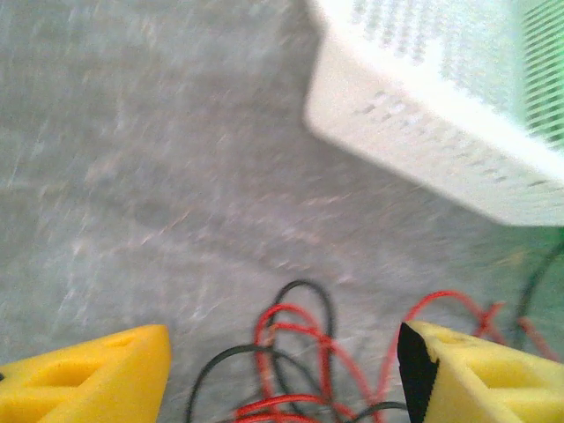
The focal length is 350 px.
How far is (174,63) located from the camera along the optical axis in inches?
8.92

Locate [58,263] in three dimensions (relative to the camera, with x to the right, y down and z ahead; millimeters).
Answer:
(-108, 25, 170)

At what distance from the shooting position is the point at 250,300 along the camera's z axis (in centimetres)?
19.5

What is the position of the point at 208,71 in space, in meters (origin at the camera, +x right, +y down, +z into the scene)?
(-0.047, -0.095, 0.233)

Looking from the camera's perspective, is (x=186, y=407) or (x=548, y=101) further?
(x=548, y=101)

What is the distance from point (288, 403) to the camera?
18.4cm

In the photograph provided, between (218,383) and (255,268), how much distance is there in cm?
6.3

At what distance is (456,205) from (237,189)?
0.174 m

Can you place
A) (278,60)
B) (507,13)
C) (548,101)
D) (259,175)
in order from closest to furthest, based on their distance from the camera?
(259,175)
(278,60)
(548,101)
(507,13)

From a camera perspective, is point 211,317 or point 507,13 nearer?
point 211,317

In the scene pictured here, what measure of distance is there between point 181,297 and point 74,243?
60 mm

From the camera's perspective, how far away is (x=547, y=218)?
0.745 ft

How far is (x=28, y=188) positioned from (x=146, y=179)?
57 millimetres

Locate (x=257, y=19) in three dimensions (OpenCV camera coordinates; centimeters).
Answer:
(-1.5, -14.7, 26.2)

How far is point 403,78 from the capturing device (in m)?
0.138

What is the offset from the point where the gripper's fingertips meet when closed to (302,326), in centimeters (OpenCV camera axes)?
(1.3, 3.1, 10.7)

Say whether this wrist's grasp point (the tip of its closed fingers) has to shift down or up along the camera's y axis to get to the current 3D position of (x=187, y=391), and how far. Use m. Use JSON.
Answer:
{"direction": "down", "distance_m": 0.054}

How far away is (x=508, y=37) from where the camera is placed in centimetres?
36.2

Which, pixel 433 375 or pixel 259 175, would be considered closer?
pixel 433 375

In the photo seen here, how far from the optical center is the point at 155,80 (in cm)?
21.8

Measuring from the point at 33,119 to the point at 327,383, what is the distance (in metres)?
0.218

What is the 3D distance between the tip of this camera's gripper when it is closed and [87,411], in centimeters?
4.9

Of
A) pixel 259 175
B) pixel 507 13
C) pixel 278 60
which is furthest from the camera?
pixel 507 13

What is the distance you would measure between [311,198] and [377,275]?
0.066m

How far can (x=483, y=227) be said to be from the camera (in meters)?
0.272

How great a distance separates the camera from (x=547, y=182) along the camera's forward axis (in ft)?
0.579

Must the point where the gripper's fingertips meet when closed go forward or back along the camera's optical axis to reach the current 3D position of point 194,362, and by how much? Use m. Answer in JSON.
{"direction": "forward", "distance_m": 0.082}
